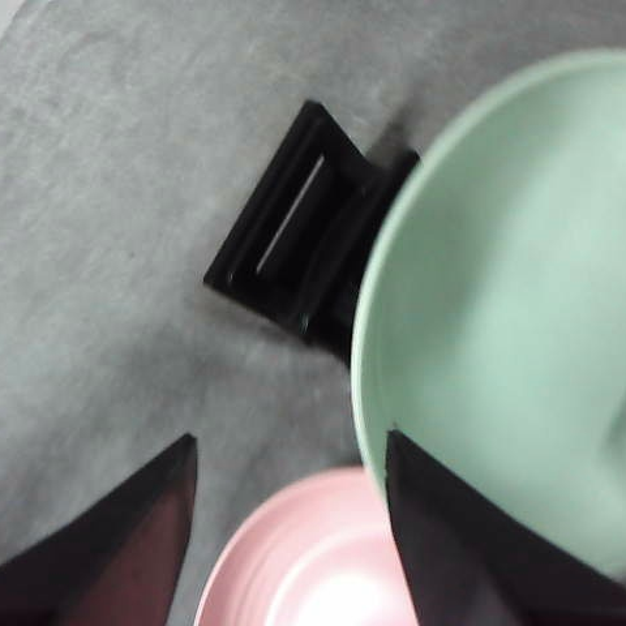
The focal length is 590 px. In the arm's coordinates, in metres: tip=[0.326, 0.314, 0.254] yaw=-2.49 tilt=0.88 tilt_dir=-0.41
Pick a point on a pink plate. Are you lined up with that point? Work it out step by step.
Pink plate: pixel (305, 560)
Going straight down, the gripper lands at: (501, 506)
Error right in the picture ≈ -0.106 m
Error up in the picture ≈ -0.027 m
Picture right, in the arm's axes = (cos(yaw), sin(yaw)) = (cos(-2.49), sin(-2.49)) = (-0.795, -0.606)
Picture up, in the arm's axes = (-sin(yaw), cos(yaw)) = (0.606, -0.795)
Move = error right · picture right + error up · picture up = -0.106 · (-0.795, -0.606) + (-0.027) · (0.606, -0.795) = (0.068, 0.086) m
Target = tip + move = (0.326, 0.314) + (0.068, 0.086) = (0.394, 0.400) m
Length of the move = √(0.068² + 0.086²) = 0.110 m
Lined up (within 0.02 m)? 0.110 ≥ 0.02, so no
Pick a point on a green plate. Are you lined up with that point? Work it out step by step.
Green plate: pixel (540, 314)
Going straight down, the gripper lands at: (501, 506)
Error right in the picture ≈ 0.039 m
Error up in the picture ≈ 0.071 m
Picture right, in the arm's axes = (cos(yaw), sin(yaw)) = (cos(-2.49), sin(-2.49)) = (-0.795, -0.606)
Picture up, in the arm's axes = (-sin(yaw), cos(yaw)) = (0.606, -0.795)
Move = error right · picture right + error up · picture up = 0.039 · (-0.795, -0.606) + 0.071 · (0.606, -0.795) = (0.012, -0.080) m
Target = tip + move = (0.326, 0.314) + (0.012, -0.080) = (0.338, 0.234) m
Length of the move = √(0.012² + (-0.080)²) = 0.081 m
Lined up (within 0.02 m)? 0.081 ≥ 0.02, so no
